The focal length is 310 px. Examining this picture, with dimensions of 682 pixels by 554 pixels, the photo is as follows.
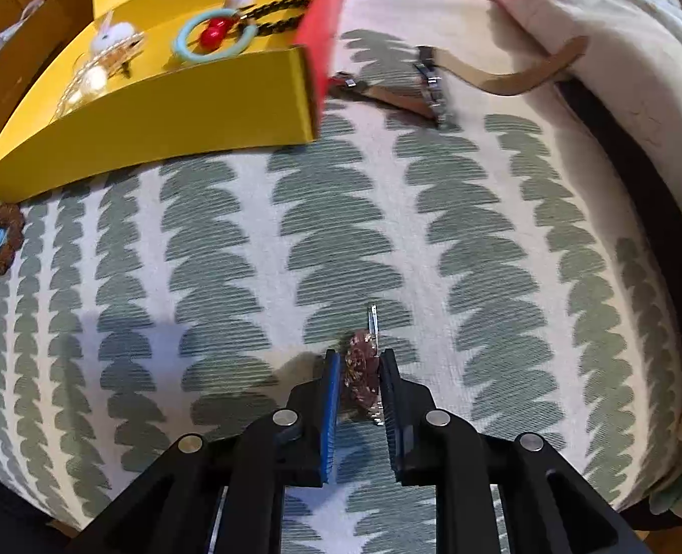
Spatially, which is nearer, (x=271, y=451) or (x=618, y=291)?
(x=271, y=451)

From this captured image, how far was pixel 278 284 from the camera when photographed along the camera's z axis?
0.450 feet

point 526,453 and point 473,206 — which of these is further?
point 473,206

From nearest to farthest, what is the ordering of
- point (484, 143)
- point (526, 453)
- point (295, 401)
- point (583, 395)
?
point (526, 453)
point (295, 401)
point (583, 395)
point (484, 143)

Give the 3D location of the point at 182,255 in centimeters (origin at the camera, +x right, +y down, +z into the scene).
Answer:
(-8.0, -1.1, 14.2)

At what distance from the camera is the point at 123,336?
0.138 m

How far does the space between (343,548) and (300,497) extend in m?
0.038

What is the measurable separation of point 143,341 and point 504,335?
7.02 inches

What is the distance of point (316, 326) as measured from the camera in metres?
0.133

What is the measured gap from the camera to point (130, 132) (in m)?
0.120

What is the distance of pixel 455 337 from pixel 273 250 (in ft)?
0.295

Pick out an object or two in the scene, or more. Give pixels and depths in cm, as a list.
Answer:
- small brown glittery hair clip (361,375): 12.1 cm
- brown strap (510,83): 12.3 cm
- yellow box (160,111): 11.0 cm

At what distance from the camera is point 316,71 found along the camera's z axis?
108mm

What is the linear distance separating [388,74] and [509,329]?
16.4 cm

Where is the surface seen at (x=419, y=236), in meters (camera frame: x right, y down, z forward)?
(0.036, -0.019, 0.138)

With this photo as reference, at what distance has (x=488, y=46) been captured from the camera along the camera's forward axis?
186 mm

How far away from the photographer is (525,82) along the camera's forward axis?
0.385ft

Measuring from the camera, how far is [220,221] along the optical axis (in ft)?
0.465
